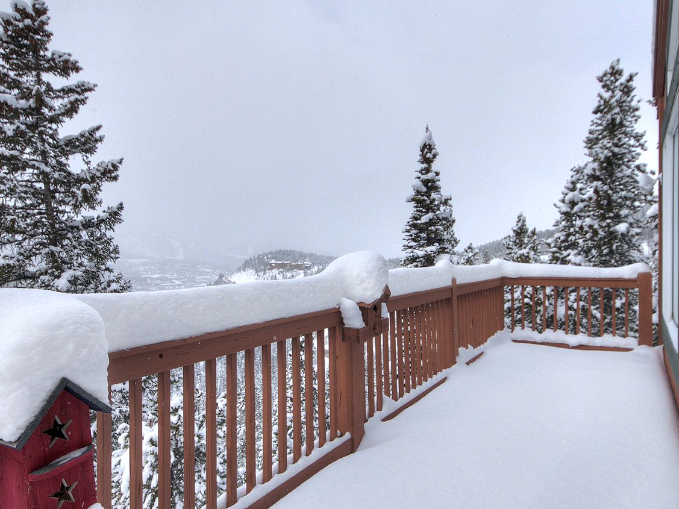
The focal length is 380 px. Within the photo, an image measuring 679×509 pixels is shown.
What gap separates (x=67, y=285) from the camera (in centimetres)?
745

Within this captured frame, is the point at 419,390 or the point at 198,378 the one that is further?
the point at 198,378

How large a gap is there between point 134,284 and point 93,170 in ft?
9.75

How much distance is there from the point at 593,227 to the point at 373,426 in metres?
13.1

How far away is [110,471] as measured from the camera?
3.83ft

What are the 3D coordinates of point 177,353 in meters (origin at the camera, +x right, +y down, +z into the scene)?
(-0.56, 0.34, 1.30)

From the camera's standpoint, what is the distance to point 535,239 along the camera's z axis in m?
18.6

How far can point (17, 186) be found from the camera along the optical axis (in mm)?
8180

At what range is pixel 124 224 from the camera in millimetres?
9965

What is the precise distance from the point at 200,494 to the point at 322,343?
13.4 ft

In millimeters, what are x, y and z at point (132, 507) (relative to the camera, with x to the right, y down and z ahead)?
(-674, 820, 1224)

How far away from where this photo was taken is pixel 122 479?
125 inches

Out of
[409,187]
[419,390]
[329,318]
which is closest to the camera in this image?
[329,318]

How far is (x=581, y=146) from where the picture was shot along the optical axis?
13.6m

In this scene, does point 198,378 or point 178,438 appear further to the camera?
point 198,378

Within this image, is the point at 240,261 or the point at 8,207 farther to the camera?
the point at 240,261

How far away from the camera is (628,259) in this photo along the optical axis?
12872 mm

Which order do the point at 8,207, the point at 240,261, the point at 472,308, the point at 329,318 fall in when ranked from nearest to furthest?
the point at 329,318
the point at 472,308
the point at 8,207
the point at 240,261

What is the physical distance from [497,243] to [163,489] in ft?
109

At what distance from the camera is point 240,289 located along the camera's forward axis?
59.7 inches

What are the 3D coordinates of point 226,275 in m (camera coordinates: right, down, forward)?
(-2.16, 0.40, 7.20)

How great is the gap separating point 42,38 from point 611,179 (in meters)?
16.8

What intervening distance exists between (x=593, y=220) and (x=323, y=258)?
8.69m
